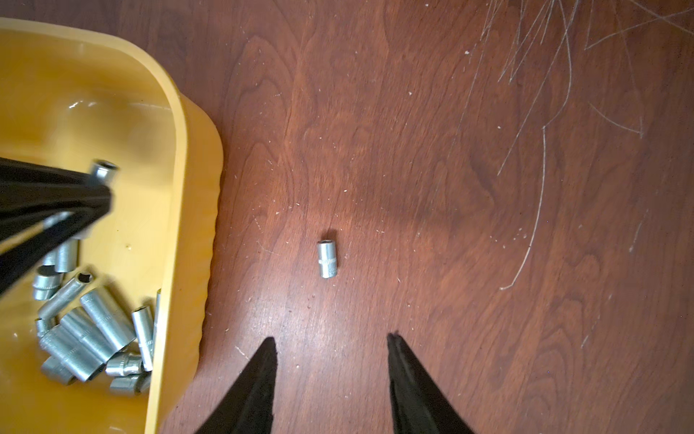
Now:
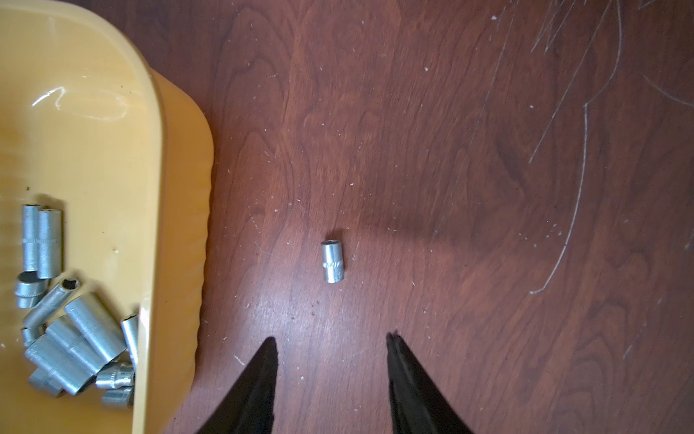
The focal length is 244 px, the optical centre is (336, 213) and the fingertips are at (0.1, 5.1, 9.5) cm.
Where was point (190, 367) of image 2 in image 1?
[194, 357]
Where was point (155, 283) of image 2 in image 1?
[175, 271]
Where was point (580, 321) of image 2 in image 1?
[544, 314]
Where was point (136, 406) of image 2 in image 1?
[151, 394]
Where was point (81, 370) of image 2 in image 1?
[92, 358]
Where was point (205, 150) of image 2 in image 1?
[217, 158]
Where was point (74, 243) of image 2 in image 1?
[90, 240]
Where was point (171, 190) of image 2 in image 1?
[190, 192]
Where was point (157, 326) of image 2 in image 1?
[173, 316]
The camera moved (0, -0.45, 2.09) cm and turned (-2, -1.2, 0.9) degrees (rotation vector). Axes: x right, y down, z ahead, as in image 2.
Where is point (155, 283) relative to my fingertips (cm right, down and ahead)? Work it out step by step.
Match in image 1: (175, 271)
Lens distortion: small
Corrected for the turn = (175, 271) rotated by (2, 1.2, -0.9) degrees = (184, 264)
Parallax in x = 184 - 155 = 29 px
Pixels from centre = 184 - 336 = -152 px
Depth = (focal length * move right - pixels from centre * move ahead) / parallax = (244 * 0 - (-152) * 2.09) / 29 = (0 - (-317.68)) / 29 = 317.68 / 29 = 11.0 cm
Right of the camera ~ -8.2 cm
Down from the camera ~ 2.9 cm
Offset = (right, down, depth) - fingertips = (-8.2, 2.9, 11.0) - (0.1, 5.1, 9.5) = (-8.3, -2.2, 1.5) cm
If I closed now, would that point be between the fingertips? no
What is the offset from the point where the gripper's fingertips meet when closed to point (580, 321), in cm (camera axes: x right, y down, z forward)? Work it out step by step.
Match in image 1: (544, 314)
Lens distortion: small
Corrected for the turn = (544, 314) rotated by (2, 1.2, -0.9) degrees = (552, 303)
Parallax in x = 552 - 580 = -28 px
Pixels from centre = 552 - 336 = 216 px
Depth = (focal length * move right - pixels from centre * move ahead) / parallax = (244 * 0 - 216 * 2.09) / (-28) = (0 - 451.44) / (-28) = -451.44 / (-28) = 16.1 cm
Right of the camera ~ 16.2 cm
Down from the camera ~ 6.7 cm
Offset = (right, down, depth) - fingertips = (16.2, 6.7, 16.1) - (0.1, 5.1, 9.5) = (16.1, 1.6, 6.6) cm
If I closed now, would that point be between the fingertips? no
